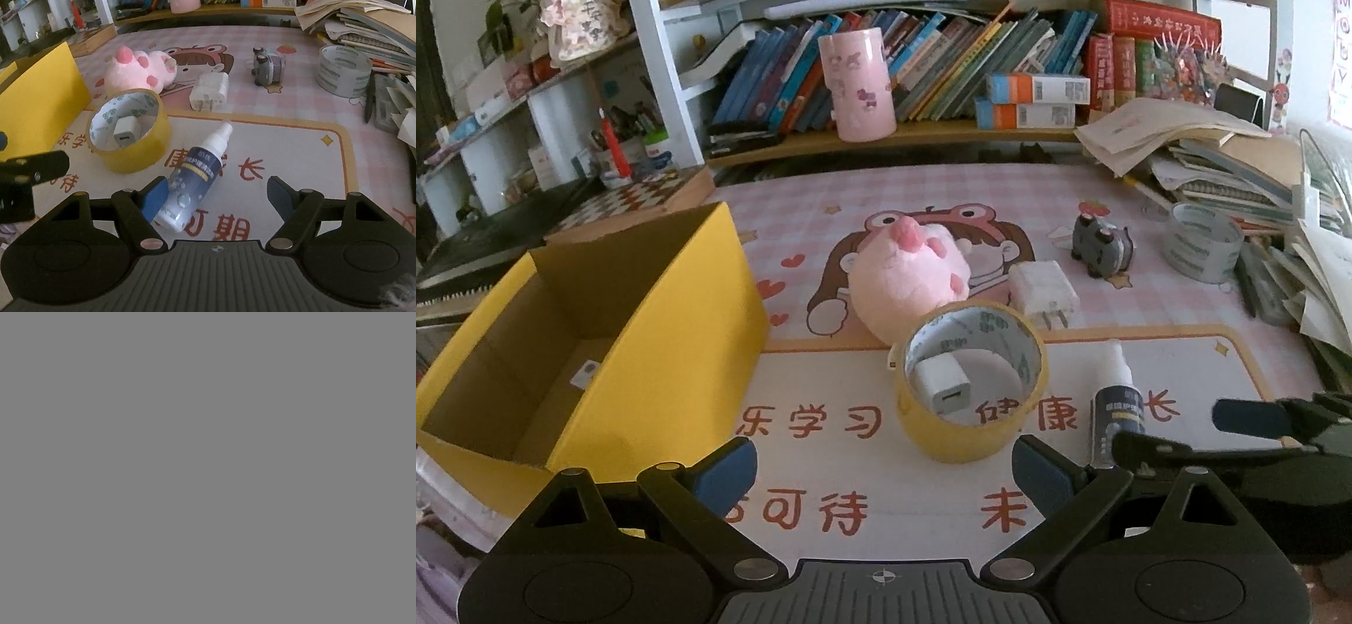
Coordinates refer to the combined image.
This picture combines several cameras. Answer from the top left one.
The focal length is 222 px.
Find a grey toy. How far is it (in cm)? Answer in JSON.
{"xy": [265, 70], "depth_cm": 28.1}
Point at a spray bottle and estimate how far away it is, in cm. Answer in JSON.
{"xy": [192, 170], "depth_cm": 17.5}
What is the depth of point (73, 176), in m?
0.22
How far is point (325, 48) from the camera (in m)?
0.29
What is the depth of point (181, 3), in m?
0.53
